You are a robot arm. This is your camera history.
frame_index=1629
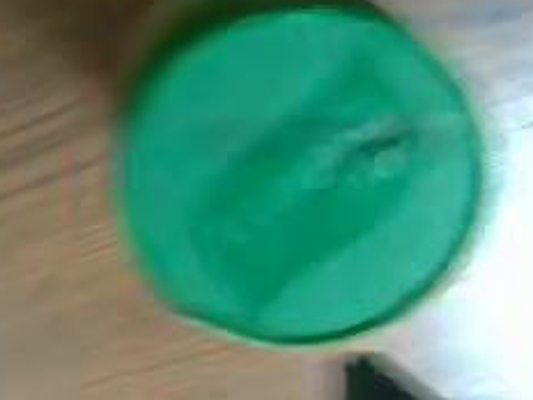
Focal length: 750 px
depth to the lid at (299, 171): 5.8 in.
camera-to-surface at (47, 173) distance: 8.6 in.
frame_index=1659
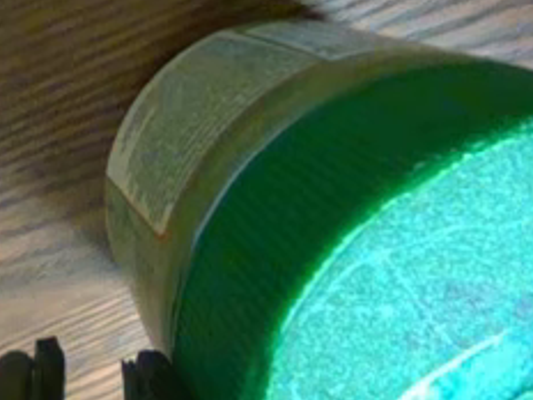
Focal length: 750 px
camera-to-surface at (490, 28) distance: 6.6 in.
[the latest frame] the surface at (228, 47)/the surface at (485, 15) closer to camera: The surface at (228, 47).
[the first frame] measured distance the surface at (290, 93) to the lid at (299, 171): 0.6 in.
